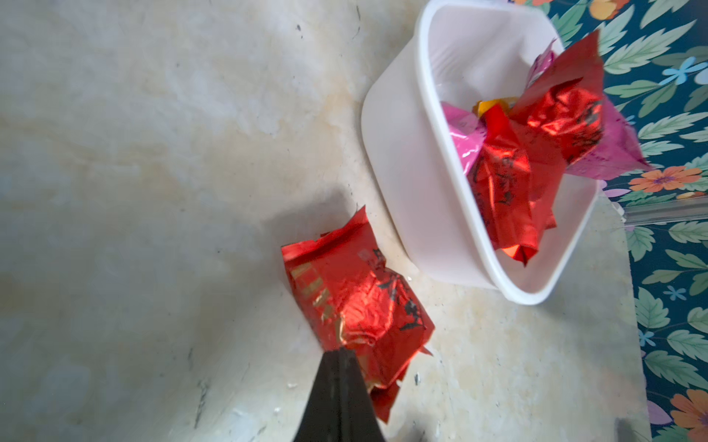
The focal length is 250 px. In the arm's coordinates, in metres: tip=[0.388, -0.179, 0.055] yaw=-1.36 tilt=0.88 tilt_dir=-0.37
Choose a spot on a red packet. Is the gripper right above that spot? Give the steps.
Red packet: pixel (357, 301)
Going straight down, the gripper lands at: (300, 341)
Offset right in the image ≈ 0.011 m
Offset up in the image ≈ 0.020 m
Image right, in the arm's axes = (cos(yaw), sin(yaw)) = (cos(-1.36), sin(-1.36)) = (0.209, -0.978)
Image up, in the arm's axes = (-sin(yaw), cos(yaw)) = (0.978, 0.209)
Move = offset right × image right + offset up × image up = 0.011 × (0.209, -0.978) + 0.020 × (0.978, 0.209) = (0.022, -0.007) m
Target = tip + move = (0.388, -0.179) + (0.022, -0.007) = (0.410, -0.186) m
Distance to move = √(0.022² + (-0.007)²) = 0.023 m
Lined up (within 0.02 m)? 0.023 ≥ 0.02, so no
